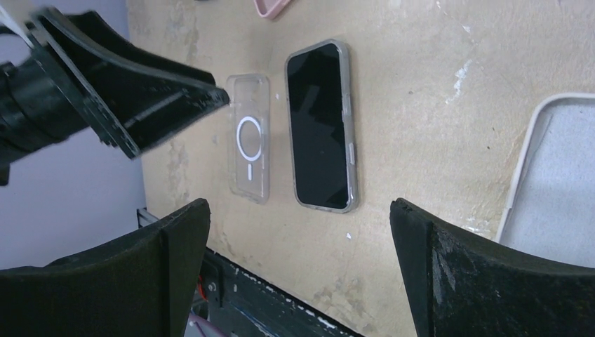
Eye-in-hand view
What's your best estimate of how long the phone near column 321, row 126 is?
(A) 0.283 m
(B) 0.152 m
B
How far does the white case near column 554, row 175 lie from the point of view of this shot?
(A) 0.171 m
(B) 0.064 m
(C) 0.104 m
A
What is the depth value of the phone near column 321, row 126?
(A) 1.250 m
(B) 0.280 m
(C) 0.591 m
B
